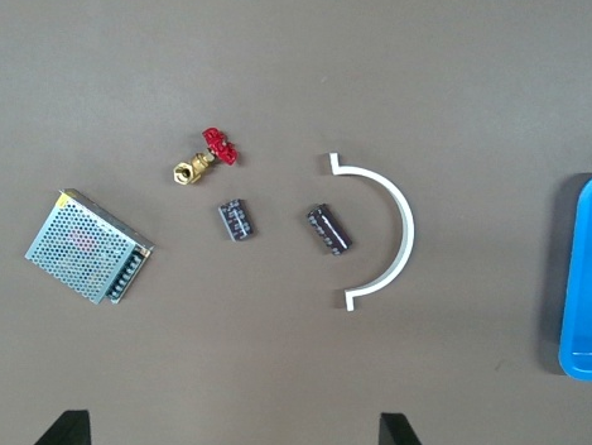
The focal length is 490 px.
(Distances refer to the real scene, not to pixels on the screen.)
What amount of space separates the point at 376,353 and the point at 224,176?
30.9 cm

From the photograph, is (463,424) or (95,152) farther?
(463,424)

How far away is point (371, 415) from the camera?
66.6cm

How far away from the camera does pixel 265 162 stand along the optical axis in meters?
0.619

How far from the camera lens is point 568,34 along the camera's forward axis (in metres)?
0.609

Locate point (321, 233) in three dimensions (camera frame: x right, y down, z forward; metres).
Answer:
(0.030, 0.014, 0.609)

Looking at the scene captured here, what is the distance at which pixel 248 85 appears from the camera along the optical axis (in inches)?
23.87

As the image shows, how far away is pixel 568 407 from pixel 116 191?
67.1 centimetres

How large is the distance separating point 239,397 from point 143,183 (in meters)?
0.316

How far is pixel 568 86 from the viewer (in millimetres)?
616

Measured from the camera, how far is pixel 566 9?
1.985 ft

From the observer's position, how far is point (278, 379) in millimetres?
656

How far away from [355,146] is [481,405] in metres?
0.391

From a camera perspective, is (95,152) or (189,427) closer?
(95,152)

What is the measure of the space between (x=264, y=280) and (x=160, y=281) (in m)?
0.137

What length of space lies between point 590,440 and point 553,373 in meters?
0.115

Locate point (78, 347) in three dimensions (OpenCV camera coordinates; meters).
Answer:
(-0.299, 0.171, 0.644)

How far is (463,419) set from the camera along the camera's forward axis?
0.669 m

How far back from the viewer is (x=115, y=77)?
0.601 metres

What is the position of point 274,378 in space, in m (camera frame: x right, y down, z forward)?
(-0.030, 0.213, 0.656)
